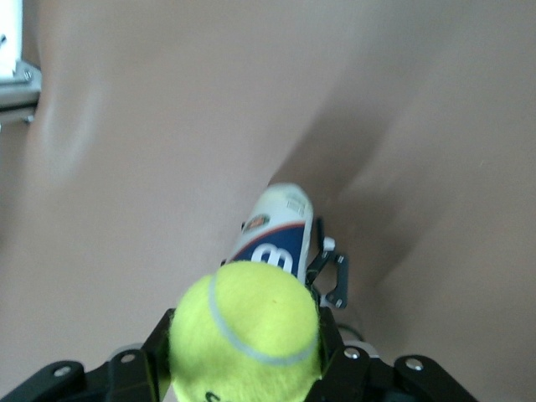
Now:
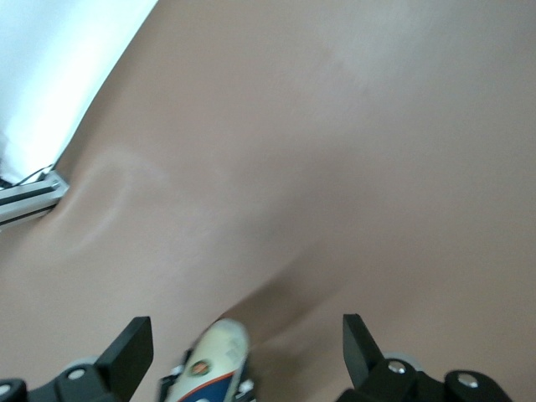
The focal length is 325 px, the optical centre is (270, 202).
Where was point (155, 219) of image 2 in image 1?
[152, 77]
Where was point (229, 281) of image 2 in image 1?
[267, 131]
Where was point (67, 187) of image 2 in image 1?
[40, 74]
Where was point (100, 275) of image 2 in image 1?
[116, 178]
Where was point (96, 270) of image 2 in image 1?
[110, 173]
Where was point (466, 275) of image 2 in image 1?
out of view
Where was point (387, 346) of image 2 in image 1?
[501, 153]
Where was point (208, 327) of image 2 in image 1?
[257, 202]
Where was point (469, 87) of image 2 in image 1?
out of view
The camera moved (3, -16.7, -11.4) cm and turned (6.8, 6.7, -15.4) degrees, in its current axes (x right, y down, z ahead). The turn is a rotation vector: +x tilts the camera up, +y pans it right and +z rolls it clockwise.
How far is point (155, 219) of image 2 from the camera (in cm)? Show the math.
Match in image 1: (152, 77)
Lens distortion: small
With the camera's turn undone = (152, 77) rotated by (-6.8, -6.7, 15.4) degrees = (147, 83)
Disparity in y = 83 - 219 = -136 px
Pixels from centre = 83 - 202 = -119 px
Depth = (focal length × move down - pixels from centre × move ahead) / disparity = (325 × (-16.7) - (-119) × (-11.4)) / (-136) = (-5427.5 - 1356.6) / (-136) = -6784.1 / (-136) = 49.9 cm
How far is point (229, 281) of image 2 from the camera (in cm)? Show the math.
Match in image 1: (267, 131)
Lens distortion: small
With the camera's turn undone = (267, 131) rotated by (-6.8, -6.7, 15.4) degrees = (243, 167)
Disparity in y = 167 - 281 = -114 px
Pixels from centre = 167 - 202 = -35 px
Depth = (focal length × move down - pixels from centre × move ahead) / disparity = (325 × (-16.7) - (-35) × (-11.4)) / (-114) = (-5427.5 - 399) / (-114) = -5826.5 / (-114) = 51.1 cm
